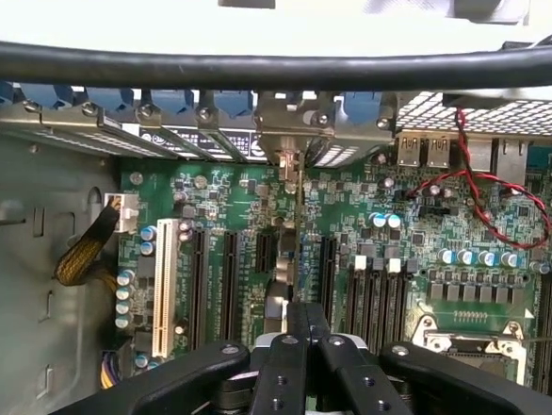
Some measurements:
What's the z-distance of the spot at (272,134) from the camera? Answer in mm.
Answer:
Roughly 131 millimeters.
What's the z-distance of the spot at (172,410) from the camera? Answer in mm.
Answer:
Roughly 89 millimeters.
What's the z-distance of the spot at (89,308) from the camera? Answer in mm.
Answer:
Roughly 222 millimeters.
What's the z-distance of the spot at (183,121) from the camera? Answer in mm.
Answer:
Roughly 131 millimeters.
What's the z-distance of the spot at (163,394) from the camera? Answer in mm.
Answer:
Roughly 85 millimeters.
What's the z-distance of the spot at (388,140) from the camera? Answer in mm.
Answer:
Roughly 128 millimeters.
